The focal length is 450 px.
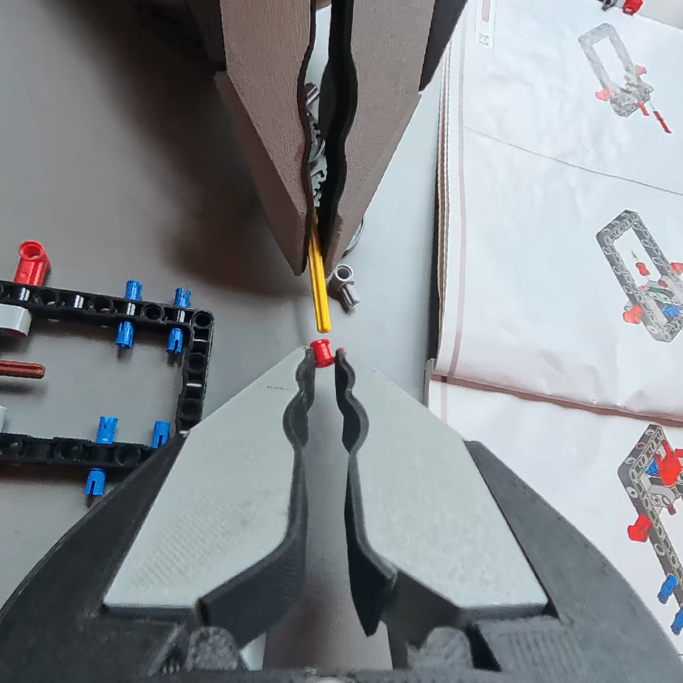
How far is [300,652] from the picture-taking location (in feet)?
0.40

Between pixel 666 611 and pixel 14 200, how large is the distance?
0.27m

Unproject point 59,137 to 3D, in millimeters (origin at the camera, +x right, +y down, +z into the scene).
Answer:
(-108, -75, 181)

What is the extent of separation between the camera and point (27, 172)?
0.564ft

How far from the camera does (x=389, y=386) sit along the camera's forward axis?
0.11 meters

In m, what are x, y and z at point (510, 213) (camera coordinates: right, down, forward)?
(0.074, -0.053, 0.212)

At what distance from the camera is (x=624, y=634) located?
0.06 metres

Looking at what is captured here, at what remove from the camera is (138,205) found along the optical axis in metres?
0.18

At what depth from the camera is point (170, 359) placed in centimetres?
15.4

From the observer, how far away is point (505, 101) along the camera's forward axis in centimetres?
24.6

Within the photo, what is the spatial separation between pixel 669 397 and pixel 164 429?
189 millimetres

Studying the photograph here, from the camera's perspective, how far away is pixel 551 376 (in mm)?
174

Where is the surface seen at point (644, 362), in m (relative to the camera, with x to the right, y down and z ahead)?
(0.121, 0.011, 0.187)

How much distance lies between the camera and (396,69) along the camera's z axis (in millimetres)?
146
